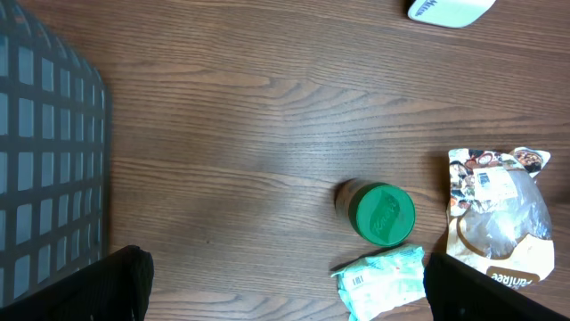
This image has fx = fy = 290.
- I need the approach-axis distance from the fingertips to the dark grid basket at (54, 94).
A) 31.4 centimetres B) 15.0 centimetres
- B) 15.0 centimetres
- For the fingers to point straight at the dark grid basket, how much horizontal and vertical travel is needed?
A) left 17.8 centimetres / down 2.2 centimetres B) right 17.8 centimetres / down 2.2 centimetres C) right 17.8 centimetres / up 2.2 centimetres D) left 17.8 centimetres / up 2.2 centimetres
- D) left 17.8 centimetres / up 2.2 centimetres
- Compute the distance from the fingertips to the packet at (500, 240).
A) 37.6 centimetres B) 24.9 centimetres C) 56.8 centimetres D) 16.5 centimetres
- A) 37.6 centimetres
